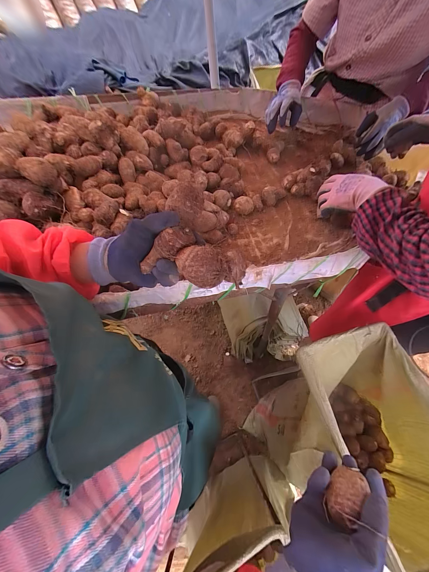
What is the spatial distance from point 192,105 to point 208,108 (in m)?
0.089

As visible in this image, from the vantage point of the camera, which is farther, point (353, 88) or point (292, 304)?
point (292, 304)

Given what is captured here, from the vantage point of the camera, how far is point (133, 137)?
23.42 inches

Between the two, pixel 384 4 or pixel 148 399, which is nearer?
pixel 148 399

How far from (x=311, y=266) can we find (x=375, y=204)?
0.483ft

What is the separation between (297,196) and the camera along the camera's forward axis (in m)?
0.659

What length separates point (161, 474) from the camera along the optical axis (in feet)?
0.691

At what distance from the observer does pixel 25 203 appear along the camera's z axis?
42.8 cm

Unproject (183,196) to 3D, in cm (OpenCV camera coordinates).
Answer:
(-4.2, -12.2, 31.1)

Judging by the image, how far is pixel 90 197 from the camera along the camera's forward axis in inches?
19.40

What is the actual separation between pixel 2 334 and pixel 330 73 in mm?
1131

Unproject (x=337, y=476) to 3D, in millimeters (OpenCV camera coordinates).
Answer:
(153, 237, 287)

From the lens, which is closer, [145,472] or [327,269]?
[145,472]

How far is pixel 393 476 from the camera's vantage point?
2.271 ft

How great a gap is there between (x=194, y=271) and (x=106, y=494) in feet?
0.668

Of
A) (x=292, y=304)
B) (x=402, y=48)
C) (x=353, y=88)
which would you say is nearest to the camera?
(x=402, y=48)

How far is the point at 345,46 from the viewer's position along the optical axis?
0.725 m

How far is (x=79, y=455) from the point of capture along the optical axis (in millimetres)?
155

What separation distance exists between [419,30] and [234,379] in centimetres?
140.6

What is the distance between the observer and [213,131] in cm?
76.1

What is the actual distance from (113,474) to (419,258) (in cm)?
42.7

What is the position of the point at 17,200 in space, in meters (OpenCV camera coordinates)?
(-0.388, -0.169, 0.454)

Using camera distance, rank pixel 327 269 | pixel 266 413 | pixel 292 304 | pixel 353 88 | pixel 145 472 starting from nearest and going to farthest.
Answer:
pixel 145 472 → pixel 327 269 → pixel 353 88 → pixel 266 413 → pixel 292 304
